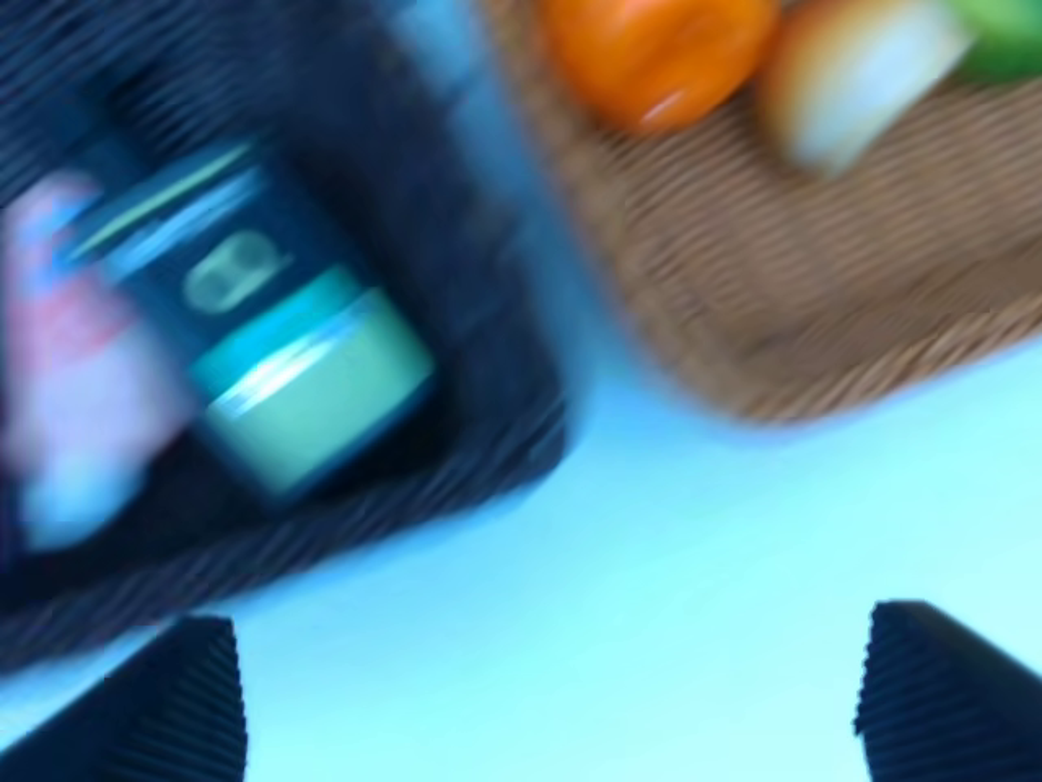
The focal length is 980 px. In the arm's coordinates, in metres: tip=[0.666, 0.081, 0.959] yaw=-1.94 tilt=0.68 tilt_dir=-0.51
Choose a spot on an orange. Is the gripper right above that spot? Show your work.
Orange: at (653, 64)
Where the gripper would land: (468, 659)
Error right in the picture ~ 0.053 m
Error up in the picture ~ 0.180 m
Picture right, in the arm's axes = (cos(yaw), sin(yaw)) = (cos(-1.94), sin(-1.94)) = (-0.361, -0.933)
Picture up, in the arm's axes = (-sin(yaw), cos(yaw)) = (0.933, -0.361)
Move = error right * picture right + error up * picture up = 0.053 * (-0.361, -0.933) + 0.180 * (0.933, -0.361) = (0.149, -0.114) m
New position = tip + move = (0.666, 0.081) + (0.149, -0.114) = (0.815, -0.033) m
Length of the move = sqrt(0.149**2 + (-0.114)**2) = 0.188 m
Lined up (within 0.02 m)? 0.188 >= 0.02, so no
